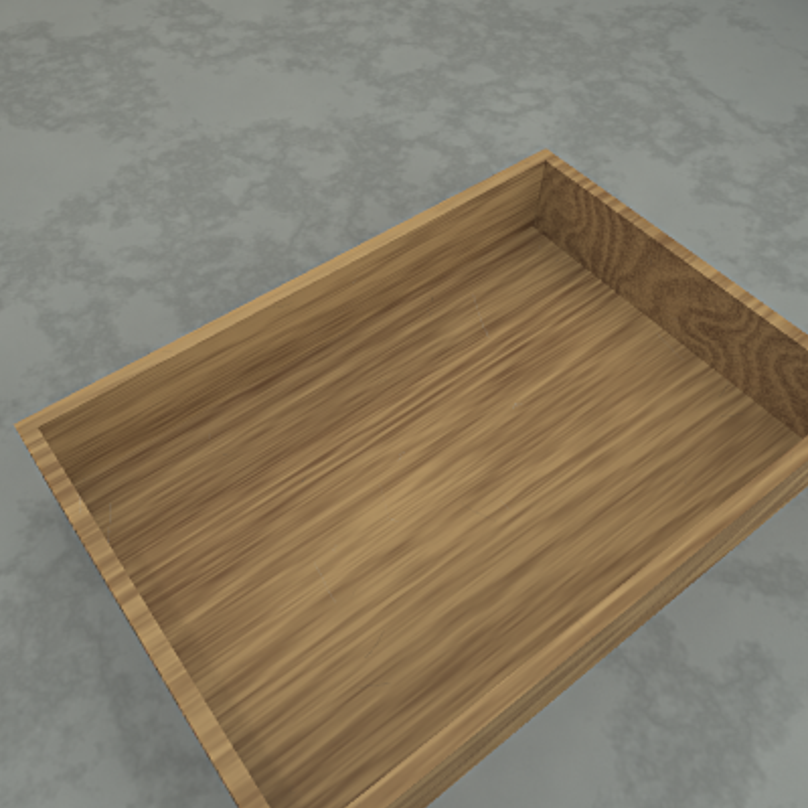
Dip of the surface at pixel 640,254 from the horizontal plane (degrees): 90 degrees
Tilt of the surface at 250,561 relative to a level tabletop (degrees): 0 degrees
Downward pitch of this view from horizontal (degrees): 54 degrees
